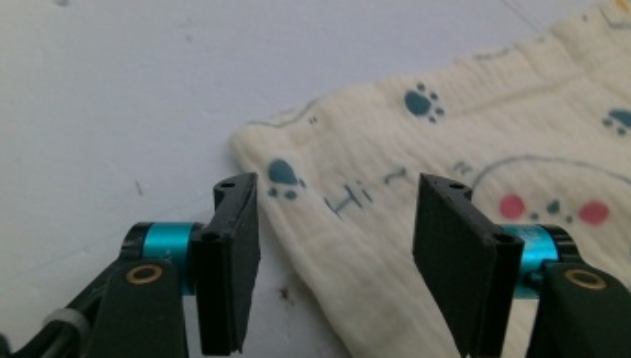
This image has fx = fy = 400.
Prompt: What is the Euclidean distance between the surface at <321, 140> and the surface at <268, 138> in cm?
Response: 1.9 cm

Prompt: The surface at <591, 138> is how far from the camera in cm?
Response: 16.0 cm

Prompt: does the surface at <595, 230> sit further than 5 cm away from the lens
Yes or no?
Response: yes

Prompt: Taking the surface at <464, 173> as the closer one, how much farther is the surface at <446, 15> in cm?
Response: 5.0 cm

Prompt: Distance, the surface at <591, 138> to the surface at <252, 313> in cm?
Response: 14.5 cm

